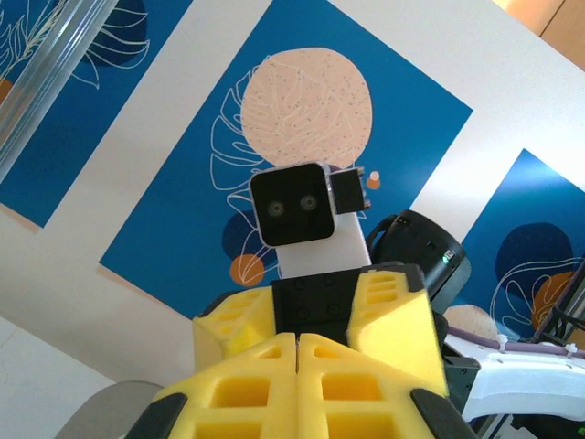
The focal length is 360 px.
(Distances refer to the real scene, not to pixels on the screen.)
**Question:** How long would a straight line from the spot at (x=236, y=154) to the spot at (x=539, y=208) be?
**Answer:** approximately 591 mm

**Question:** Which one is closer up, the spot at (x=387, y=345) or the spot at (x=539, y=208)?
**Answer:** the spot at (x=387, y=345)

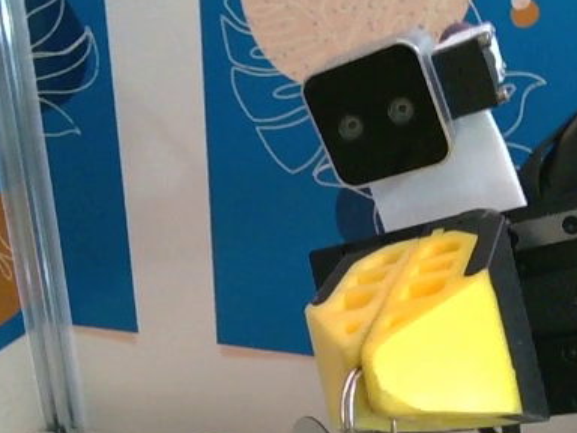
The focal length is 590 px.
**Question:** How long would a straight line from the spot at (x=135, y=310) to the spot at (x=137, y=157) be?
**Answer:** approximately 201 mm

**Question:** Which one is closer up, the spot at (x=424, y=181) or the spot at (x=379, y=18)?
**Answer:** the spot at (x=424, y=181)

